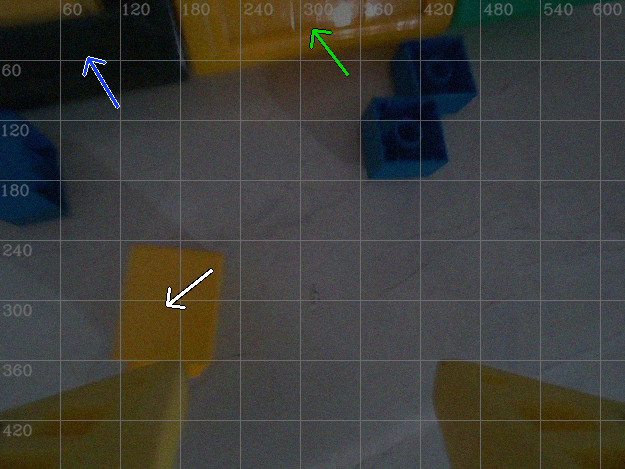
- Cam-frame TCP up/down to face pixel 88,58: Up.
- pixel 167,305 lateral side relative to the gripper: Left.
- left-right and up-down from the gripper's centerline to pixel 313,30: 0.2 cm right, 7.9 cm up.
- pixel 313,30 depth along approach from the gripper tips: 10.9 cm.
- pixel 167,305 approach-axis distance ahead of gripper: 4.3 cm.
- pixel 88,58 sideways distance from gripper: 7.8 cm left.
